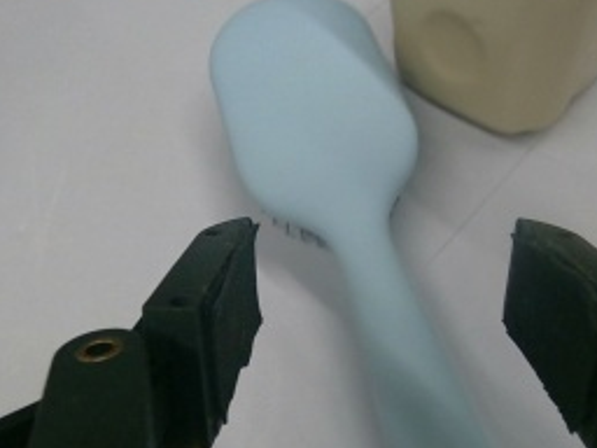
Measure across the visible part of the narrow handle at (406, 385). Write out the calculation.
Physical size ≈ 2.4 cm
Opposite edges: (373, 400), (450, 367)
Size in the image = √((450 − 373)² + (400 − 367)²) = 84 px
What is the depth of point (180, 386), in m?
0.068
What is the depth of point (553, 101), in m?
0.201
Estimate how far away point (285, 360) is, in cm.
18.6
